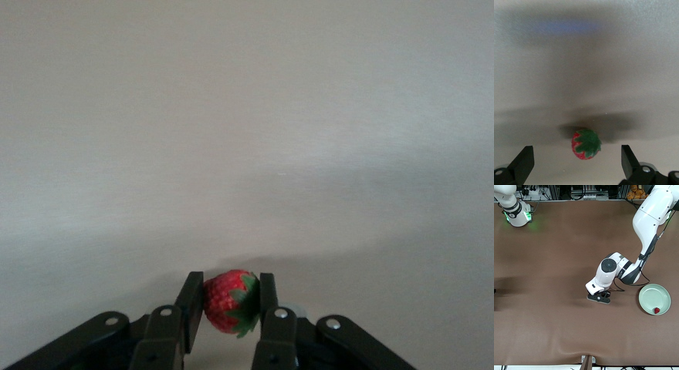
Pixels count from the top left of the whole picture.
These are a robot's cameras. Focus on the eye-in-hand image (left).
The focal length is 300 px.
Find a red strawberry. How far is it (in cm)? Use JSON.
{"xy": [226, 299], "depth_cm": 14.6}
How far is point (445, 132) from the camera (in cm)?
20.4
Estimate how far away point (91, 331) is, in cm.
10.3
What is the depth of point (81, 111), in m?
0.188
